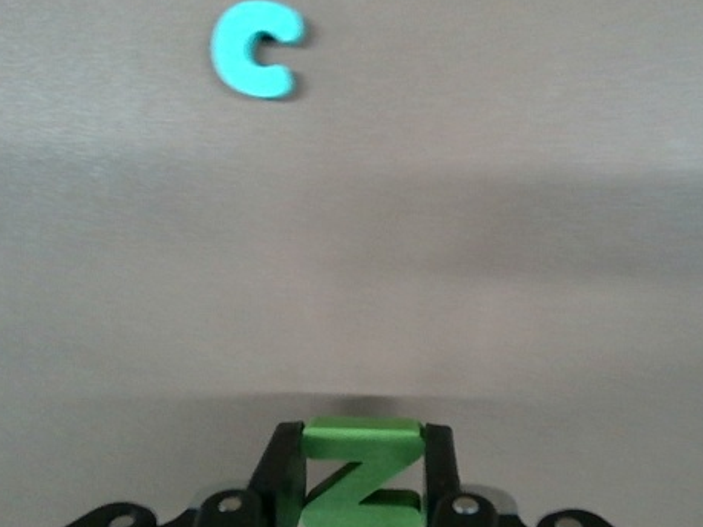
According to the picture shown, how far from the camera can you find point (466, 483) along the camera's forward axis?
181 mm

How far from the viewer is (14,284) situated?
0.179 meters

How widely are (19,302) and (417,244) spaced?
0.384ft

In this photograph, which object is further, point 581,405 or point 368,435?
point 581,405

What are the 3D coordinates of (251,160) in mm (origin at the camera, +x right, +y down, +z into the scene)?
(-28, -29, 169)

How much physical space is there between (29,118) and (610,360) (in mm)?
181

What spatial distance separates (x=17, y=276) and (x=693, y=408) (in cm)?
20.5

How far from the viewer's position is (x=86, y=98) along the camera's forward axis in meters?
0.169

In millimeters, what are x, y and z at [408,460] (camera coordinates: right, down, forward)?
(15, 51, 153)

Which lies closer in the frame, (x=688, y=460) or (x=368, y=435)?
(x=368, y=435)

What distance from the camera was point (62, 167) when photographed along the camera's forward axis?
17.3cm

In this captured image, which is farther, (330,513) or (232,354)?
(232,354)

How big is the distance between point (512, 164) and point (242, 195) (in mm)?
77

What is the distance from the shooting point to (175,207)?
0.566ft

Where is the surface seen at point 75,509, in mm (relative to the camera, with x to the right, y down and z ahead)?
(-84, 76, 190)

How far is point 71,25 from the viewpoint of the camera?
0.166 metres

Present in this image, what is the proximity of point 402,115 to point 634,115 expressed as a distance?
0.217ft

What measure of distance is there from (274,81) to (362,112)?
0.025 m

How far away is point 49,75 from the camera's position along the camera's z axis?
16.8cm

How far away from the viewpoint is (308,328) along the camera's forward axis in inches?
6.94

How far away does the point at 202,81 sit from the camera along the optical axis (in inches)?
6.54
